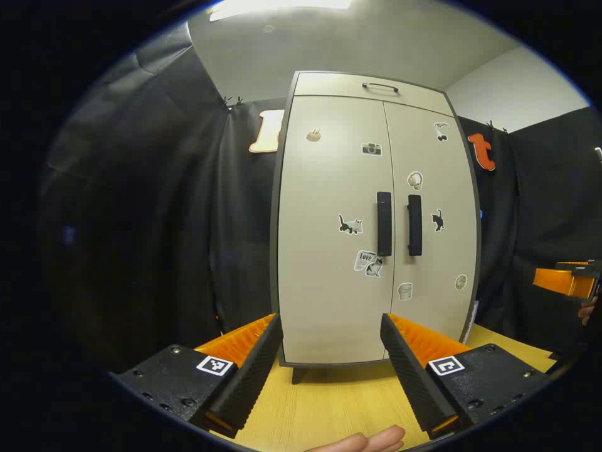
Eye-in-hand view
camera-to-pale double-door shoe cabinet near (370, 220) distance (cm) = 40
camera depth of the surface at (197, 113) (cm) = 63
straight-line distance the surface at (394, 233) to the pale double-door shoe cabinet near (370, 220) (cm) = 6
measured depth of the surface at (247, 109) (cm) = 92
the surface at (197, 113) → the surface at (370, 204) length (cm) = 81
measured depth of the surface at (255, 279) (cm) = 87
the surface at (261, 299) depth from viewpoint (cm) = 87
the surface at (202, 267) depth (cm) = 83
